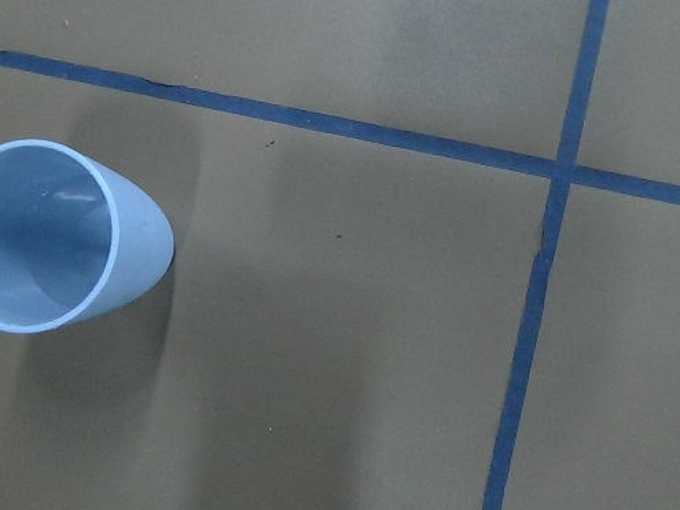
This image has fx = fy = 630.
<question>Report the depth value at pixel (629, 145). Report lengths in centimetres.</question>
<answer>34.1 cm</answer>
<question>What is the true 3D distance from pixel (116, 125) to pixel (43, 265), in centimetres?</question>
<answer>9.3 cm</answer>
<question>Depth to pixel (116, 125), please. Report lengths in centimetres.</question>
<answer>36.2 cm</answer>
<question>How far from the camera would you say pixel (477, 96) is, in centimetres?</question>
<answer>34.7 cm</answer>
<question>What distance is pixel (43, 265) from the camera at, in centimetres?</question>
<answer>32.2 cm</answer>
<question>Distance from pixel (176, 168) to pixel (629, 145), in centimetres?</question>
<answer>24.9 cm</answer>
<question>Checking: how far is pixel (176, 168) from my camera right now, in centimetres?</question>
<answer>35.9 cm</answer>
